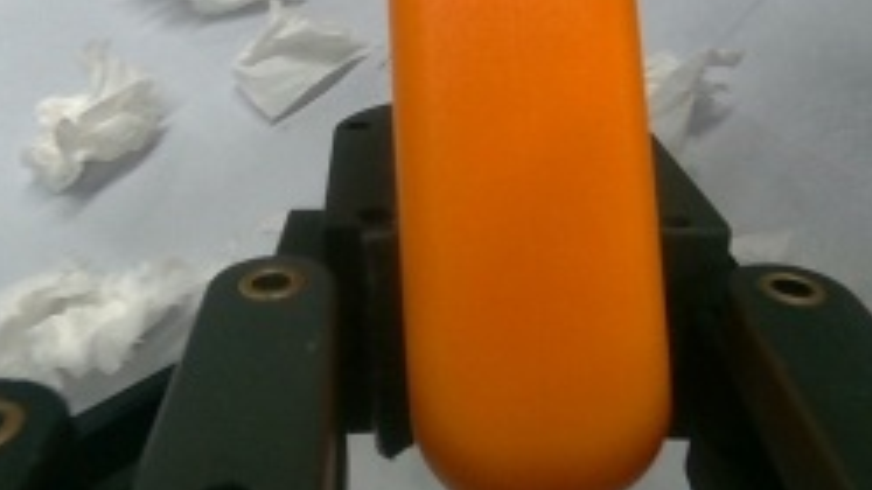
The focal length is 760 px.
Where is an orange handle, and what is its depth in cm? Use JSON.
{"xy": [537, 351], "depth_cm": 7.5}
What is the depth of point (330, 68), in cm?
22.9
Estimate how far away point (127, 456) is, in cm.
7.7
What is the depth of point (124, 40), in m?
0.234
